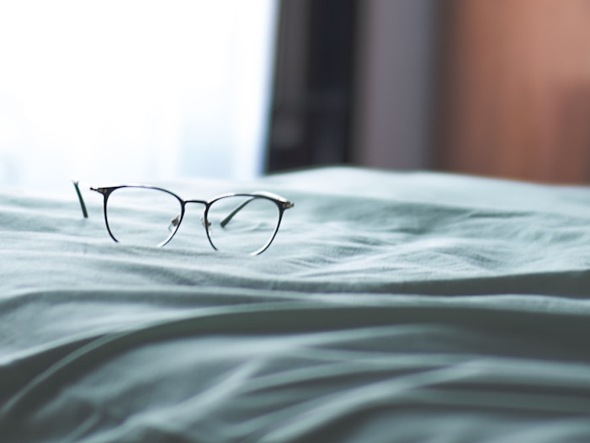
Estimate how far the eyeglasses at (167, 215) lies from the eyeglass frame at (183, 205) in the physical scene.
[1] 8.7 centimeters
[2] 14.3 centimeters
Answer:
1
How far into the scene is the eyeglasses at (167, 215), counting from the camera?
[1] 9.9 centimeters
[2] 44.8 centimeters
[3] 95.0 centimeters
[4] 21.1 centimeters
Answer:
3
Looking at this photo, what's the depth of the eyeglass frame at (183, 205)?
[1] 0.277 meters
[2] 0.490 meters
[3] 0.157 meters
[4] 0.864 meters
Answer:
4
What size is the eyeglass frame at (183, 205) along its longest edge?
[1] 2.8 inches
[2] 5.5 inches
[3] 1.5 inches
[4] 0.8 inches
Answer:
2
